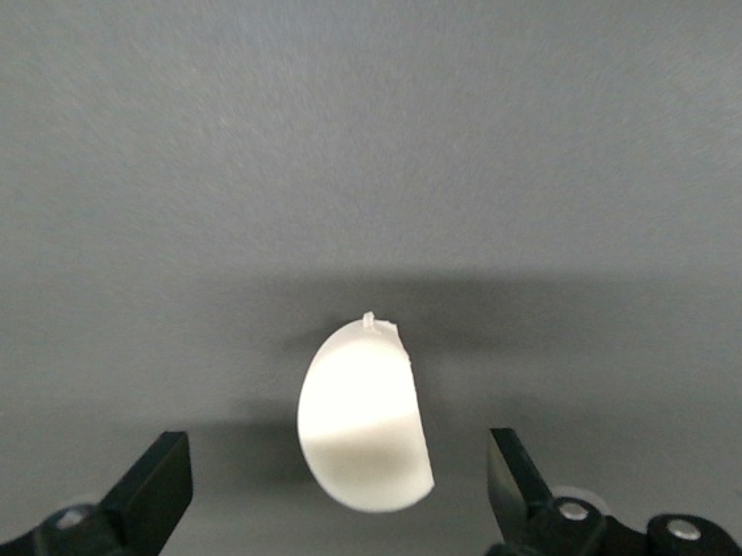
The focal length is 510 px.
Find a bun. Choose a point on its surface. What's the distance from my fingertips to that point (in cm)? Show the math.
Where the fingertips would meet: pixel (341, 463), depth ~ 16.4 cm
Bun: pixel (363, 415), depth ~ 16.1 cm
Ahead = object depth - fingertip depth = 16.1 - 16.4 = -0.3 cm
Right of the fingertips ~ 0.7 cm
Down from the fingertips ~ -1.6 cm
Total distance = sqrt(ahead**2 + right**2 + down**2) = sqrt((-0.3)**2 + 0.7**2 + (-1.6)**2) = 1.8 cm
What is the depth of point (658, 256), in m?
0.200
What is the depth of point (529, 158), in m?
0.192
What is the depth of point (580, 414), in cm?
20.7
